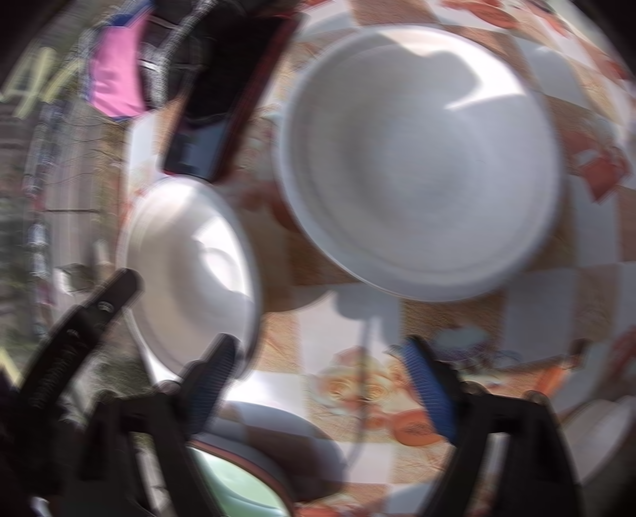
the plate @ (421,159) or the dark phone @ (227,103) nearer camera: The plate
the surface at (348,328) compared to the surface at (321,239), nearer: The surface at (321,239)
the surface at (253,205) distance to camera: 17.0 cm
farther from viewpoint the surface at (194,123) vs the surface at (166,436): The surface at (194,123)
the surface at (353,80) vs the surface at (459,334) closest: The surface at (353,80)
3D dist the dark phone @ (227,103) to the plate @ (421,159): 15.9 cm
